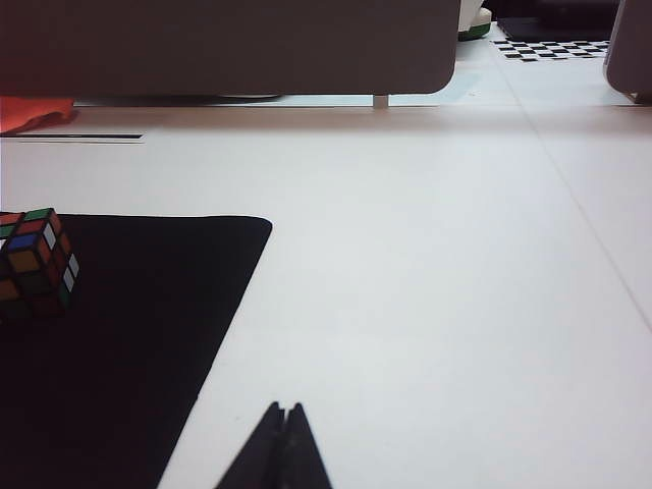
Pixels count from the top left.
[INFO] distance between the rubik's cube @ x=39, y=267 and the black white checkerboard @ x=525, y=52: 95 centimeters
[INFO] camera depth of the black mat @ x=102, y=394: 27 centimeters
